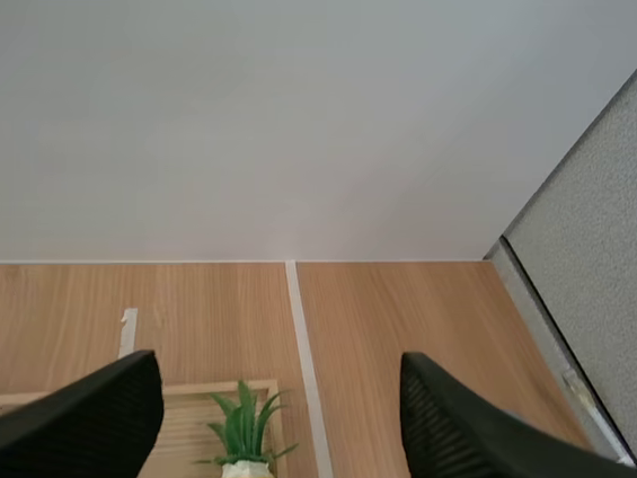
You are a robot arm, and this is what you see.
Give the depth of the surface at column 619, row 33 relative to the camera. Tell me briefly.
The depth of the surface at column 619, row 33 is 337 mm.
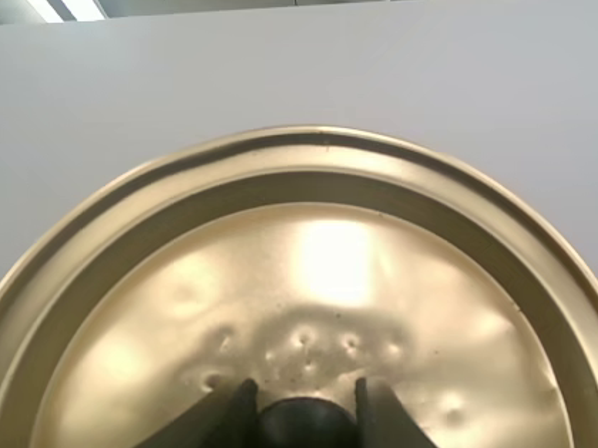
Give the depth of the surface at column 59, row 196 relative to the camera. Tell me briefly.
The depth of the surface at column 59, row 196 is 392 mm.
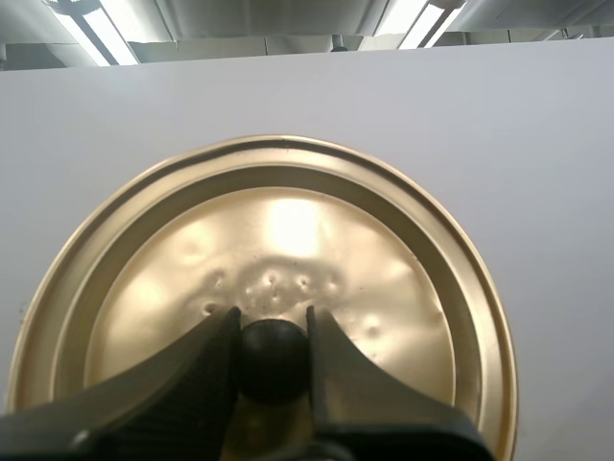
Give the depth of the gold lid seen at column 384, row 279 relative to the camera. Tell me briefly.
The depth of the gold lid seen at column 384, row 279 is 152 mm.
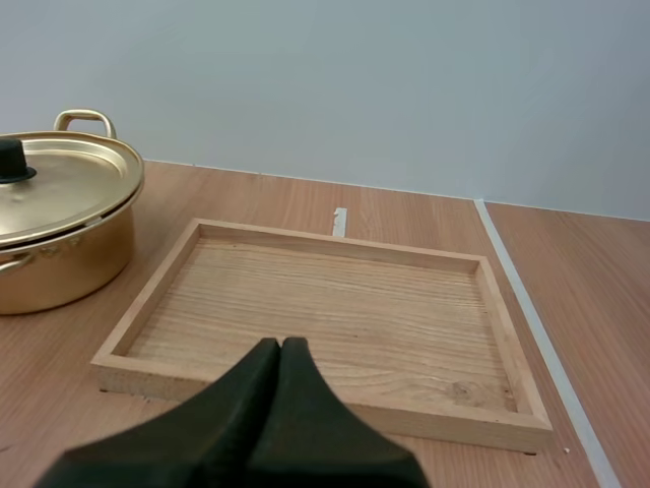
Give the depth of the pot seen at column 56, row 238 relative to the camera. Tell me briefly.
The depth of the pot seen at column 56, row 238 is 240 mm.
